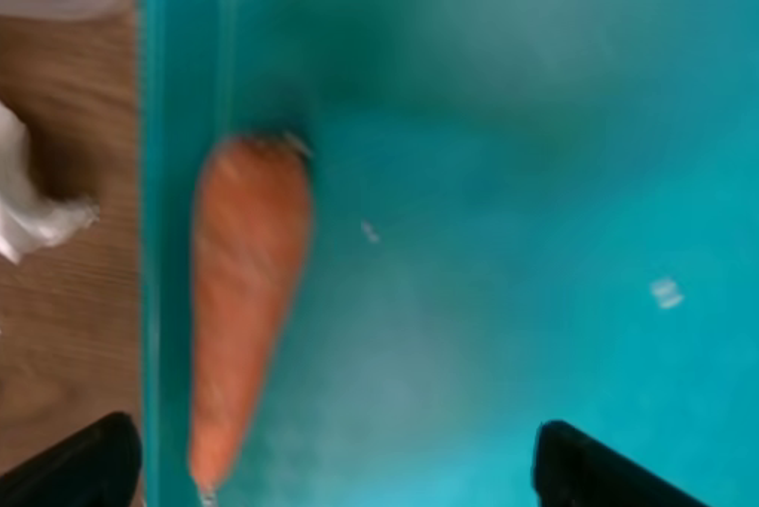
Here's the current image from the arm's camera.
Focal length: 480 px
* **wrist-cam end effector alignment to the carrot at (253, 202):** 1.9 cm left, 3.6 cm up
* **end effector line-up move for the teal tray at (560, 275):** 6.6 cm right, 0.9 cm up
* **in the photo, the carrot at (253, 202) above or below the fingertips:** above
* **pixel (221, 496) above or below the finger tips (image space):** below
